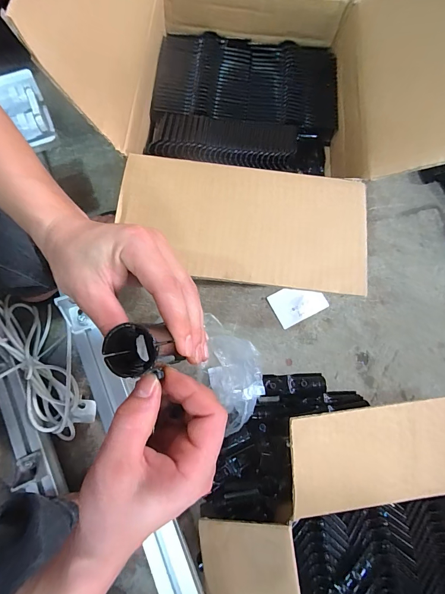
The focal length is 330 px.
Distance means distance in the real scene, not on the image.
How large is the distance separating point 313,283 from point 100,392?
0.972ft

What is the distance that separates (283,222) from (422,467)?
0.338m

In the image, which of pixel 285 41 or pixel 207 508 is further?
pixel 285 41

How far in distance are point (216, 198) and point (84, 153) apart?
19.34 inches

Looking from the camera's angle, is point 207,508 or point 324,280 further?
point 207,508

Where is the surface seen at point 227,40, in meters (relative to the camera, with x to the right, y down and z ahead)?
(0.005, -0.394, 0.542)

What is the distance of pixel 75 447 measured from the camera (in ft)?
1.672

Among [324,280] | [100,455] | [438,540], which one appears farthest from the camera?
[438,540]

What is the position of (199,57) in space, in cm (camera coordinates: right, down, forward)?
(-3.8, -35.9, 52.7)

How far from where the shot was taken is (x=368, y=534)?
44.3 cm

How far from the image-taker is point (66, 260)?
228 millimetres

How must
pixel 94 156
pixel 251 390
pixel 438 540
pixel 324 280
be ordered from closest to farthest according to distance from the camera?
pixel 324 280 → pixel 251 390 → pixel 438 540 → pixel 94 156

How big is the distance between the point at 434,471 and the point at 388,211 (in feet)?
1.594

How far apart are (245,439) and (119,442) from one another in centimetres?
34.9

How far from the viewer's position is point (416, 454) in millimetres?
393

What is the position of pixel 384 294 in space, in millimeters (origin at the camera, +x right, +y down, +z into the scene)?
(305, -1, 643)

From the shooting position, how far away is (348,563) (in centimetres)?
42.8

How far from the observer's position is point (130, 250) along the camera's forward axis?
0.216 metres

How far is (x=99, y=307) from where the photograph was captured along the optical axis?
0.224 meters

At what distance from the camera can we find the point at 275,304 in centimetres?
61.7

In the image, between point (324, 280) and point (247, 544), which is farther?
point (247, 544)

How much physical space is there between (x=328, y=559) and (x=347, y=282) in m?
0.382

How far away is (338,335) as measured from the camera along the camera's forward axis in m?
0.608
